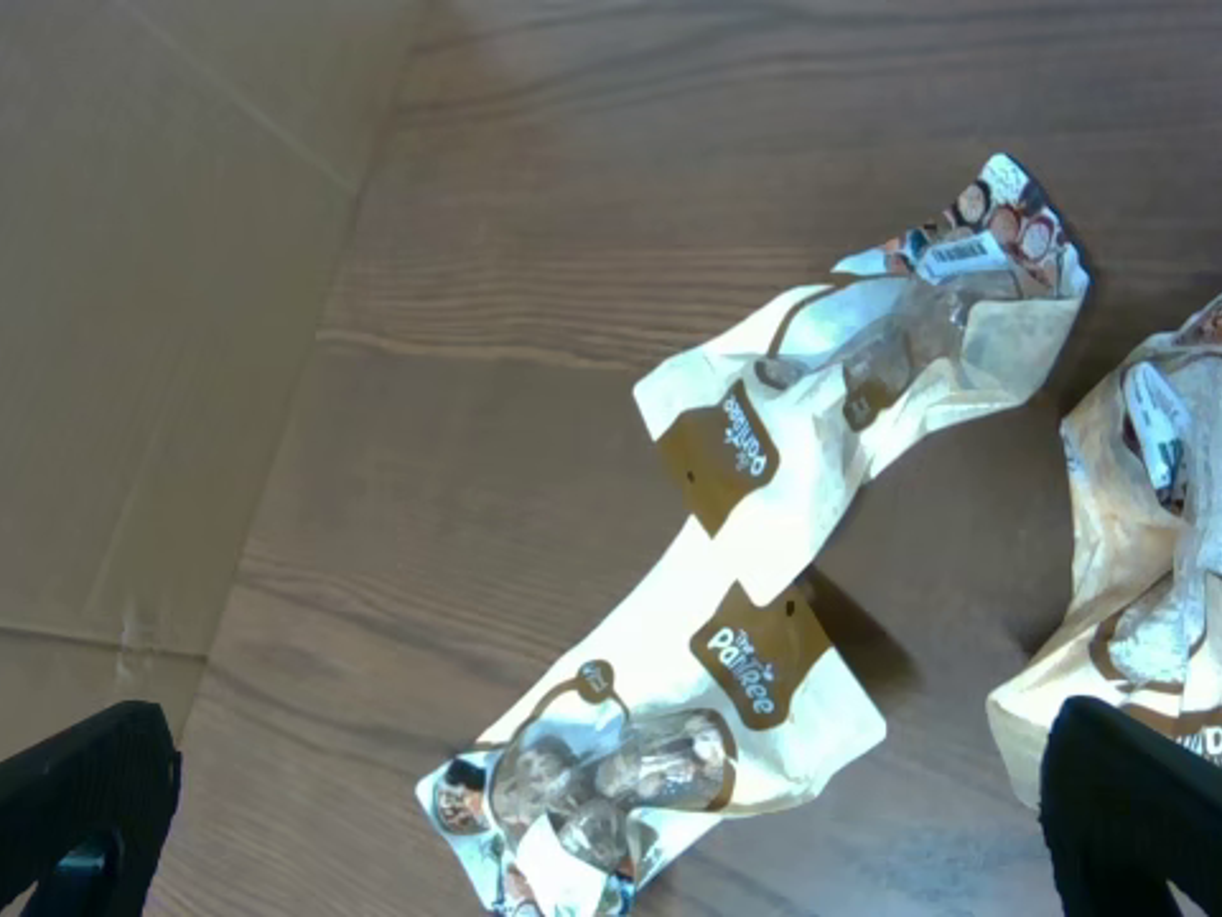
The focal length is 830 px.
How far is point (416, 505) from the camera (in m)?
0.551
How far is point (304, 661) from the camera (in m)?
0.560
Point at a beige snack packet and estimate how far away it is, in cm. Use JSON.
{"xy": [907, 347], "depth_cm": 38.9}
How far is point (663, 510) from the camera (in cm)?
46.0
